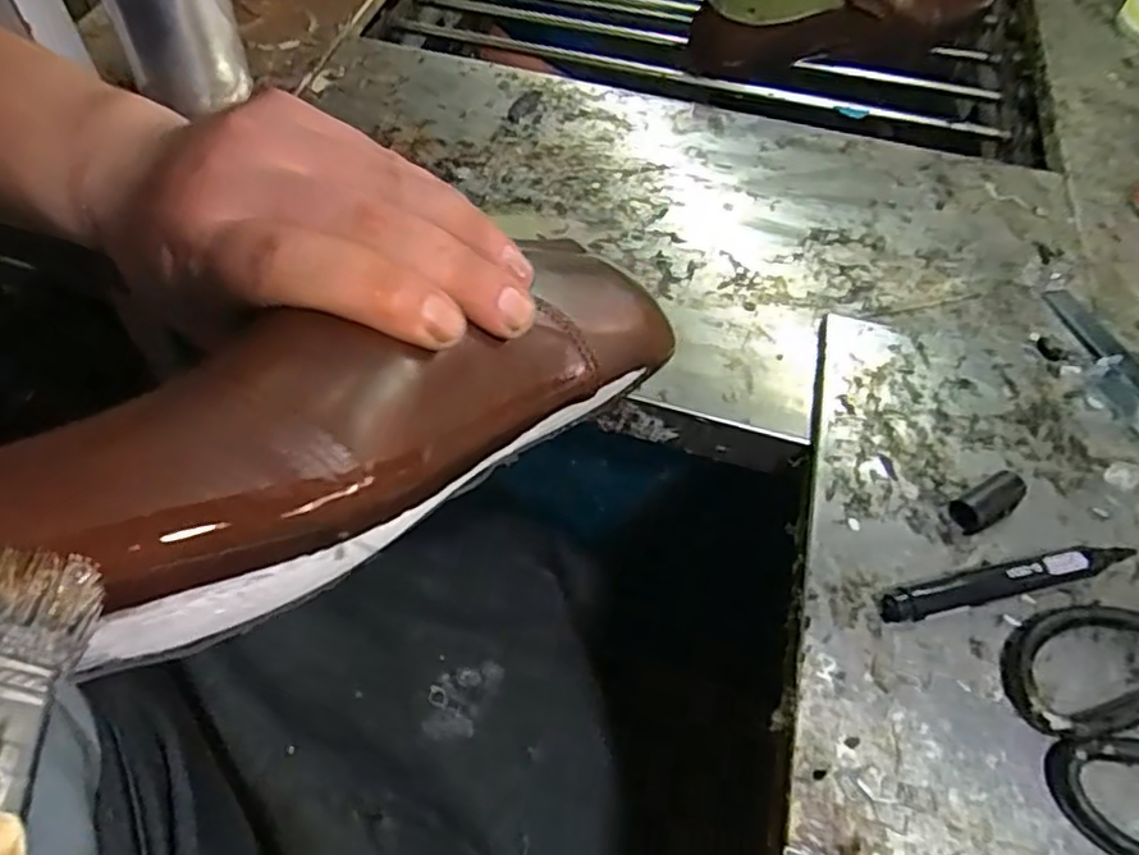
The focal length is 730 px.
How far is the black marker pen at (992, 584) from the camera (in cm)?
35.1
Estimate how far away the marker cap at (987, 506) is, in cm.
37.2
